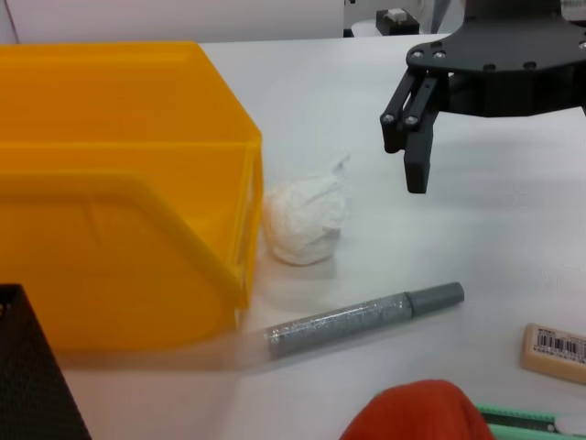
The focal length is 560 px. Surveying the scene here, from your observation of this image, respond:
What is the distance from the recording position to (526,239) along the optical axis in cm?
36.2

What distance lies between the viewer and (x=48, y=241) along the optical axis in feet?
0.781

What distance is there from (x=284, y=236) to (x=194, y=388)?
0.095m

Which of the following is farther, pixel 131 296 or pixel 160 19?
pixel 160 19

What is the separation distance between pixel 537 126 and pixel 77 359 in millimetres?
402

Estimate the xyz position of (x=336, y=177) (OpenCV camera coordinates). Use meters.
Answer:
(0.028, -0.026, 0.319)

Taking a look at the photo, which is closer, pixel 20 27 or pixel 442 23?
pixel 20 27

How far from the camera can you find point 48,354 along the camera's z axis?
197 millimetres

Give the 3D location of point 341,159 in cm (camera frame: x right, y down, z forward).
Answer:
(4.3, -5.0, 44.8)

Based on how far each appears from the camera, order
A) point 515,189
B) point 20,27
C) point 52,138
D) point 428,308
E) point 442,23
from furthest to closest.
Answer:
point 442,23, point 20,27, point 515,189, point 52,138, point 428,308

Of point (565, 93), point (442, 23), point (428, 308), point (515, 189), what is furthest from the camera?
point (442, 23)

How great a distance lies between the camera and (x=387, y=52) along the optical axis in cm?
62.1

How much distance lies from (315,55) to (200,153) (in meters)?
0.322

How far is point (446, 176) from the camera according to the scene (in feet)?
1.389

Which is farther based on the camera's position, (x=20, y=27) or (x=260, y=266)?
(x=20, y=27)

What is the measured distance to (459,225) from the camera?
1.234ft

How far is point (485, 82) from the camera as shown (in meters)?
0.253

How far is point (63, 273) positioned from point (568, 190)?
0.341 metres

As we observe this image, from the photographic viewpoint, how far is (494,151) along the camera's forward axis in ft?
1.473

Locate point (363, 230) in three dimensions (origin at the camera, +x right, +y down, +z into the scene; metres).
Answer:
(0.051, 0.006, 0.375)

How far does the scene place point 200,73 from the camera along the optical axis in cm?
32.9

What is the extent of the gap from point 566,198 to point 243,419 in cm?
27.7

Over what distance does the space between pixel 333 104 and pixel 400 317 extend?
279 mm
